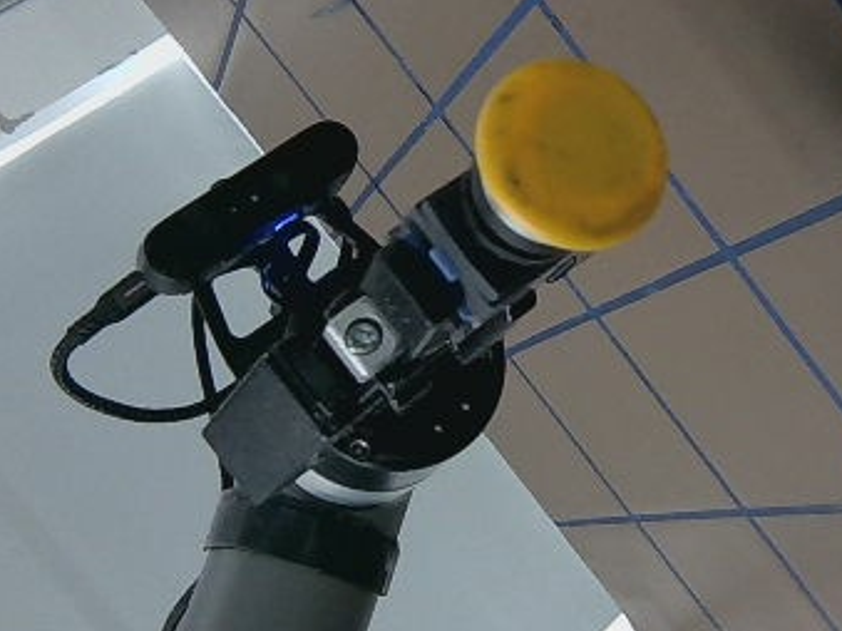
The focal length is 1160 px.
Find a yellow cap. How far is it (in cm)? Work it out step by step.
Pixel: (570, 142)
Opposite edges: (571, 60), (571, 249)
Apparent size = 249 - 60 = 189 px
Real size ~ 3.8 cm
Distance from the camera = focal length * real size / apparent size = 1160 * 3.8 / 189 = 23.3 cm
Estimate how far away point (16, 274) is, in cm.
232.4
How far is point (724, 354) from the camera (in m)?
0.953
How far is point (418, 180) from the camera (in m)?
1.188
